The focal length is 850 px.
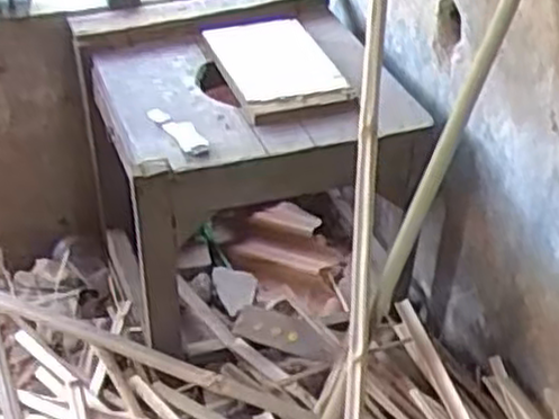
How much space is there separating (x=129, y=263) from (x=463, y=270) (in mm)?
577

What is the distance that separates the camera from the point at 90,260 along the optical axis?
57.59 inches

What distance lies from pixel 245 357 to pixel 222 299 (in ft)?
0.672

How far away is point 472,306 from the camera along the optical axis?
126.0cm

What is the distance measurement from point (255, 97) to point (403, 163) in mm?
219

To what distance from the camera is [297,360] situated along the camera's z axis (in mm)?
1261

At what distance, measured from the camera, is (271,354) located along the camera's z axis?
129.0 centimetres

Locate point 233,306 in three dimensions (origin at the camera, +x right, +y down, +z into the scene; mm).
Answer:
(-79, 167, 1455)

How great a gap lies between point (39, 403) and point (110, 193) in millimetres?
360

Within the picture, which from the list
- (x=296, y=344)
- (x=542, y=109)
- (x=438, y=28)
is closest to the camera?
(x=542, y=109)

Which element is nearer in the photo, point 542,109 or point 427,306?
point 542,109

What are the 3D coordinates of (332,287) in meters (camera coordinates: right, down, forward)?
(0.092, 0.136, 1.465)

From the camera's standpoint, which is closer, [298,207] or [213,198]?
[213,198]

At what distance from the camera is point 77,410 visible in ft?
3.776

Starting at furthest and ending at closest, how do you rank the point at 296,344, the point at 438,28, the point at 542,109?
1. the point at 296,344
2. the point at 438,28
3. the point at 542,109

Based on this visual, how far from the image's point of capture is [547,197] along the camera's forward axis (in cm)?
103.0

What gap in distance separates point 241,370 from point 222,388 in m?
0.055

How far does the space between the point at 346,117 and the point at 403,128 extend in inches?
3.04

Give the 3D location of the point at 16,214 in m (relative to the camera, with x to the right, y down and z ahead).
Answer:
(-0.429, 0.009, 1.410)

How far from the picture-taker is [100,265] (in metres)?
1.470

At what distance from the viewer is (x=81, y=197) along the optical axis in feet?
4.621

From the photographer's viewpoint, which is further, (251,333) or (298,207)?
(298,207)

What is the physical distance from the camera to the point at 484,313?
1.233m
